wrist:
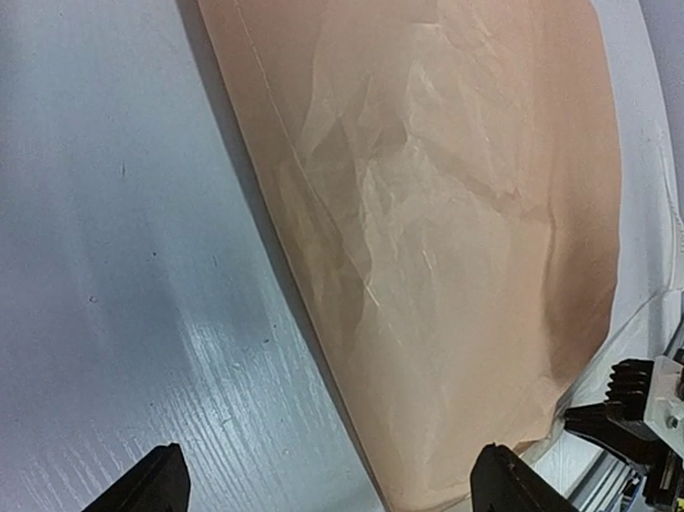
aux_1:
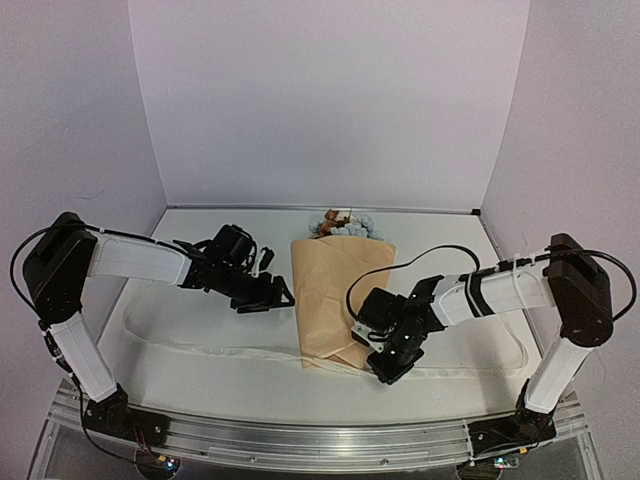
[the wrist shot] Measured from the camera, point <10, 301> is 4 in away.
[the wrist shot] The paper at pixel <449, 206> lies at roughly 5 in from the camera.
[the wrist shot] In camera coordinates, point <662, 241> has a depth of 17 in.
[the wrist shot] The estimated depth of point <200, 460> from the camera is 5 in.
